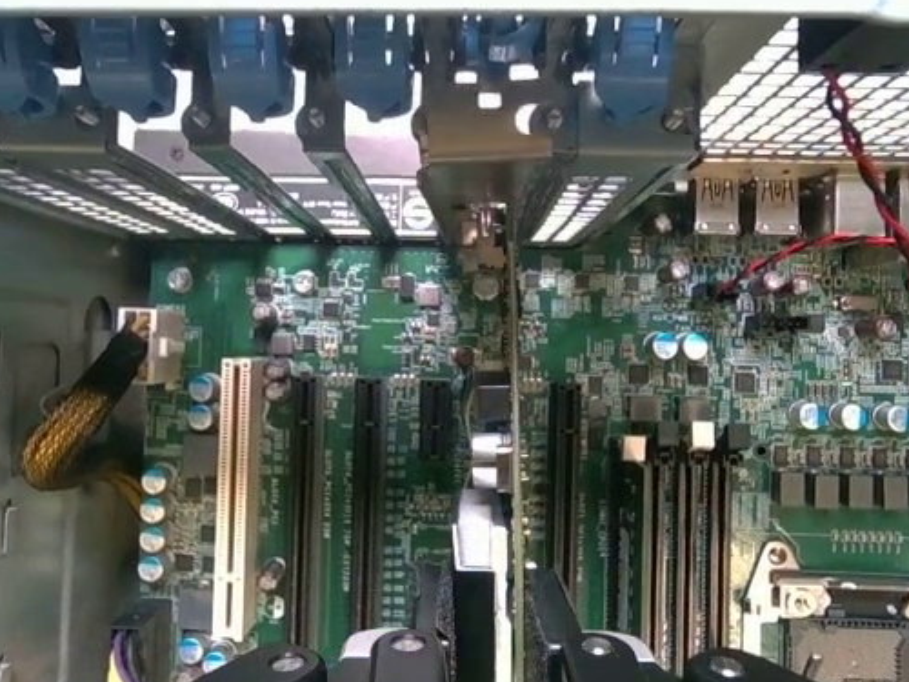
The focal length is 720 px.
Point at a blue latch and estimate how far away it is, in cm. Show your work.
Location: (240, 64)
Edges: (209, 70), (287, 64)
Apparent size = sqrt((287 - 209)^2 + (70 - 64)^2) = 78 px
Physical size: about 1.2 cm
Distance = focal length * physical size / apparent size = 720 * 1.2 / 78 = 11.1 cm
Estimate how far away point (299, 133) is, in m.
0.125
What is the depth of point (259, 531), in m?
0.228
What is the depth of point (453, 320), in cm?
23.1
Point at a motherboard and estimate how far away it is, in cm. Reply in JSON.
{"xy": [360, 300], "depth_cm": 23.2}
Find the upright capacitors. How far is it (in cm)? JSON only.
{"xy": [204, 391], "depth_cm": 22.7}
